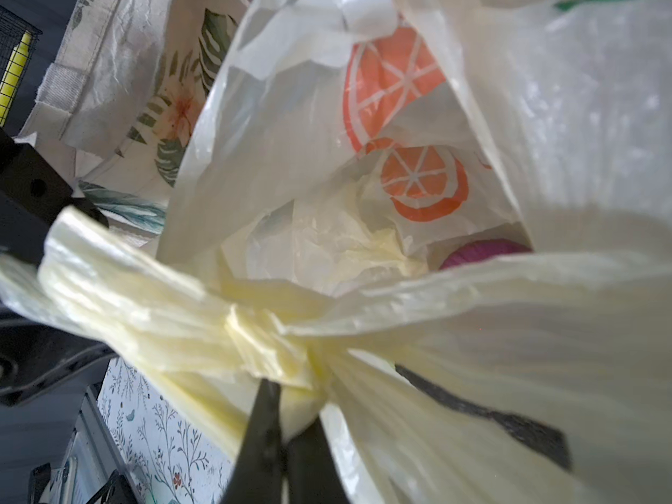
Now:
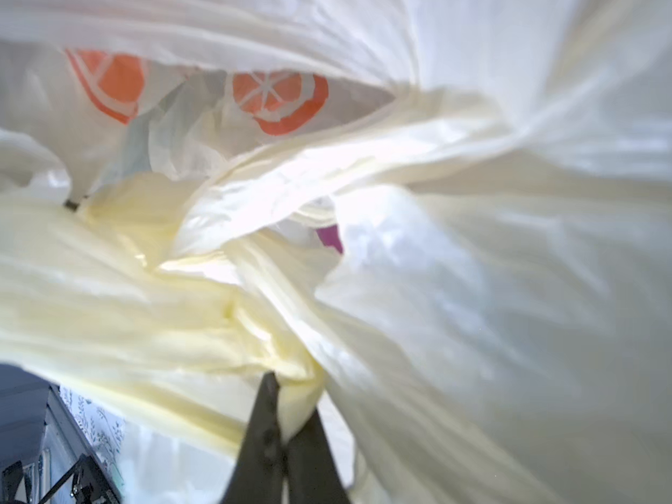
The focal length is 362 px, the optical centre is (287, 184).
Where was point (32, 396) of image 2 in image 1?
[68, 399]
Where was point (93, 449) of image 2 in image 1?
[127, 469]
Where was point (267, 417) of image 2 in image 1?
on the gripper
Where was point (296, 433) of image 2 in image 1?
on the gripper
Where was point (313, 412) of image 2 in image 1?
on the gripper
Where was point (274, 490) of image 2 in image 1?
on the gripper
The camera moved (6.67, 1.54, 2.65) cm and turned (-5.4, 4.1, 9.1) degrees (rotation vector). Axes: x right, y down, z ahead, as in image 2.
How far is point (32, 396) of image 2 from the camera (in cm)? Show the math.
Match in image 1: (68, 399)
Lens distortion: small, but non-square pixels can throw off triangulation
Depth by eye ≈ 64.0 cm
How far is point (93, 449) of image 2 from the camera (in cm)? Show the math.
Match in image 1: (127, 469)
Lens distortion: small, but non-square pixels can throw off triangulation
Depth by eye ≈ 49.9 cm
